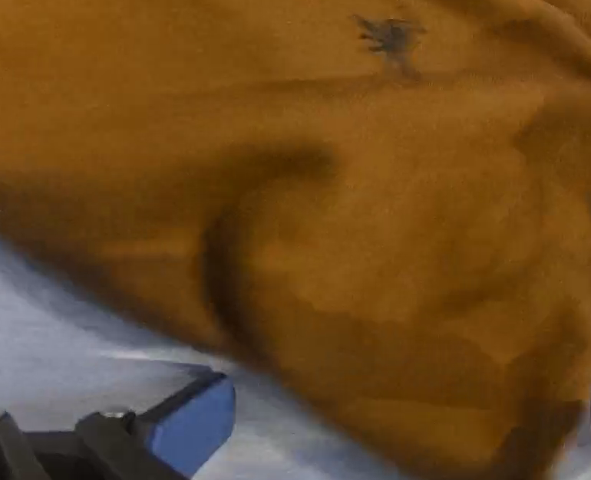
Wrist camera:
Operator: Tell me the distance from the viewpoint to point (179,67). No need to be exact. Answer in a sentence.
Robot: In this image, the depth of point (179,67) is roughly 0.11 m.
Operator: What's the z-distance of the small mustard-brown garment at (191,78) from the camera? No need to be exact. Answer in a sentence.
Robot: From the viewpoint of this photo, the small mustard-brown garment at (191,78) is 0.11 m away.
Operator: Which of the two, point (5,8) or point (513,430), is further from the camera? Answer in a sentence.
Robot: Between point (5,8) and point (513,430), the one lying at greater depth is point (513,430).
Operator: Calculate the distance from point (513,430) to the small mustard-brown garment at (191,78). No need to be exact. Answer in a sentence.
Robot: The real-world distance between point (513,430) and the small mustard-brown garment at (191,78) is approximately 0.12 m.
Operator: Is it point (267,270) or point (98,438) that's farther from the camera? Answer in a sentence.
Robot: Of point (267,270) and point (98,438), the camera is farther from point (267,270).
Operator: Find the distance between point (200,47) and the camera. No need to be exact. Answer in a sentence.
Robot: Along the camera's viewing axis, point (200,47) is 0.12 m out.
